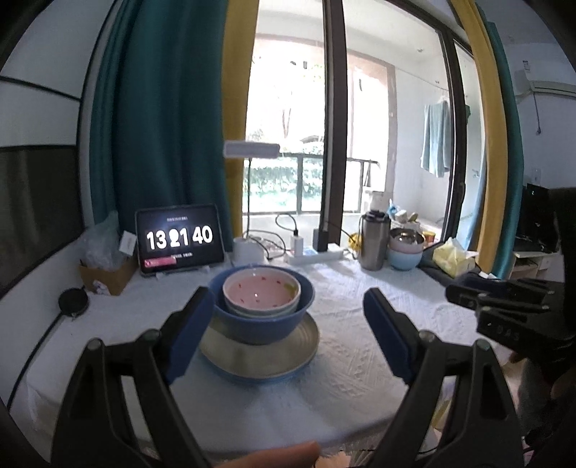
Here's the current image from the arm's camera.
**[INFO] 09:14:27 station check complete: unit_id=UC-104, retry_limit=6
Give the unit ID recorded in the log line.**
UC-104

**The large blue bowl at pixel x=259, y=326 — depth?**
26.5 cm.

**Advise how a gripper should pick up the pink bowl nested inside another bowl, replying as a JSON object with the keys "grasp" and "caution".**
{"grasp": "pinch the rim from above and lift straight up", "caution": "grip gently and avoid dragging the bowl beneath it"}

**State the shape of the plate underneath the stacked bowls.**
Round

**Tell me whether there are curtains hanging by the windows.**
Yes, there are.

